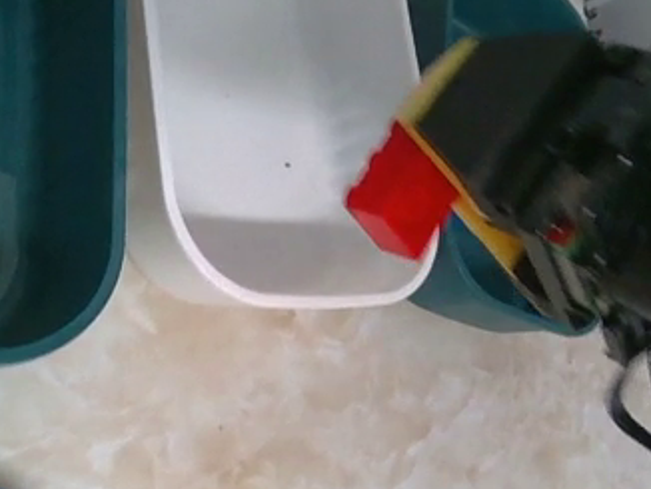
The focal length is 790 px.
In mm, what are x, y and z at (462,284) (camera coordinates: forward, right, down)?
(419, 72, 22)

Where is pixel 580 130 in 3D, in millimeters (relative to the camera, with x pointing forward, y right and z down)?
(214, 68, -30)

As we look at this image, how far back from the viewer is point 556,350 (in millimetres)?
579

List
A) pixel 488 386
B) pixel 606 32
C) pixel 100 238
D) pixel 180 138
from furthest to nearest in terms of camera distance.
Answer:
pixel 606 32 → pixel 488 386 → pixel 180 138 → pixel 100 238

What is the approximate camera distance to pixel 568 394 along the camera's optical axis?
57.7 cm

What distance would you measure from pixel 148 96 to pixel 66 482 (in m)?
0.164

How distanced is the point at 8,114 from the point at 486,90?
0.210 m

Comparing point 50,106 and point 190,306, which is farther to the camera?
point 190,306

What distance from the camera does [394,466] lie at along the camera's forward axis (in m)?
0.447

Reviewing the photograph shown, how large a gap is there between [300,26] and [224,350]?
20.1cm

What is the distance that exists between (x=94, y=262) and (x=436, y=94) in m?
0.137

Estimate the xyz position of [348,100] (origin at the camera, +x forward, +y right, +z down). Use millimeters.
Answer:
(457, 13, -81)

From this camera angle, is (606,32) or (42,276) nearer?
(42,276)

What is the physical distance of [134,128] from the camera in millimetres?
322

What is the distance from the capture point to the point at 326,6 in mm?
471

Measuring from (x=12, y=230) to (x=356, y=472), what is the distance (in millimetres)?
222

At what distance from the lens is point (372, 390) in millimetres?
448

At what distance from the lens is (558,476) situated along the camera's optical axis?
54.7 cm

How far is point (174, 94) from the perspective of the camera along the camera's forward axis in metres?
0.402

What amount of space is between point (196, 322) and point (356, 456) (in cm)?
12.2

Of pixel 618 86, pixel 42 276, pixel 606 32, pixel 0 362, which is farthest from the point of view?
pixel 606 32

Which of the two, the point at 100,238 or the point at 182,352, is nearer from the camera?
the point at 100,238

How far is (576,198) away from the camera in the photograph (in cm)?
20.9
